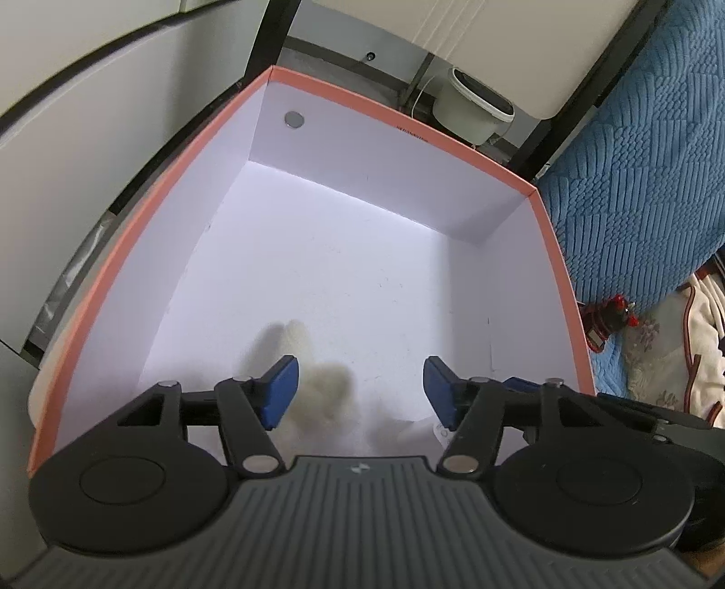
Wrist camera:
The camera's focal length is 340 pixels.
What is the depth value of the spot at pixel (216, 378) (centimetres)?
22.2 centimetres
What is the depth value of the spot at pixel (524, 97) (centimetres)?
28.4 centimetres
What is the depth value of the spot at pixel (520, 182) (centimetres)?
32.7 centimetres
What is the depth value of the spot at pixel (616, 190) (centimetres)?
31.5 centimetres
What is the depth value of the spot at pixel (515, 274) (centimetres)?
33.0 centimetres
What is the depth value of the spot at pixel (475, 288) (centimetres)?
37.9 centimetres
